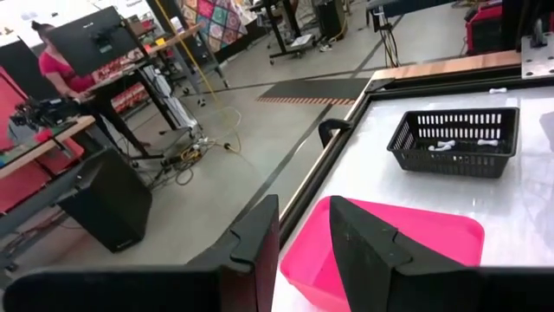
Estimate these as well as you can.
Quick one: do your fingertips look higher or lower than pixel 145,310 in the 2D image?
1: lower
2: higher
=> 2
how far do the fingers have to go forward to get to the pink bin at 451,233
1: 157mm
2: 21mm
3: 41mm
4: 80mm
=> 1
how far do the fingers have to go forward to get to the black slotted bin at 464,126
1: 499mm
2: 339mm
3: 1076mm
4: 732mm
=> 2
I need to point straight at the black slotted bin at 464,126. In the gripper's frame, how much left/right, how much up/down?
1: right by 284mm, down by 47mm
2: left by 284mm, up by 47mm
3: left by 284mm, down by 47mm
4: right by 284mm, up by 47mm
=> 1
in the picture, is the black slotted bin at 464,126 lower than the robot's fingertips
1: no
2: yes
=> 1
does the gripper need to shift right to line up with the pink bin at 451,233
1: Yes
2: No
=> 1
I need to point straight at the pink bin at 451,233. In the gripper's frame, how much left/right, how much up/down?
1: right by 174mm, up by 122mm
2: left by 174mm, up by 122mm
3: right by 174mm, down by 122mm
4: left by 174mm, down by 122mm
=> 3
